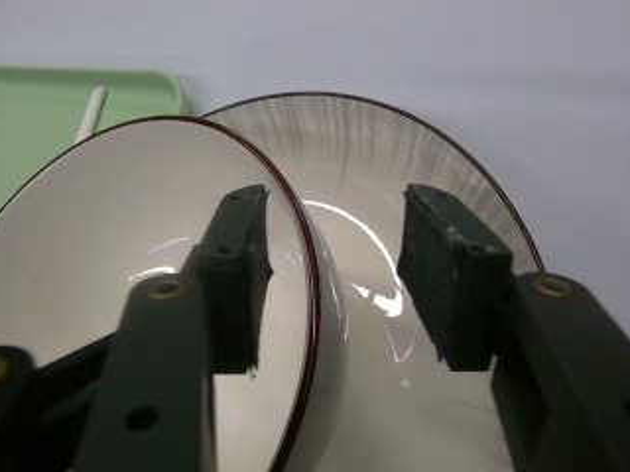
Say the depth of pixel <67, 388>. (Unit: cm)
6.5
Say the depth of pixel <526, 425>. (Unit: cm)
6.9
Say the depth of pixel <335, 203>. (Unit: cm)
16.1
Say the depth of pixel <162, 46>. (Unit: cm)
25.7
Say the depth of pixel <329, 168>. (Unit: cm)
16.4
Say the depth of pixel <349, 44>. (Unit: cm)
20.1
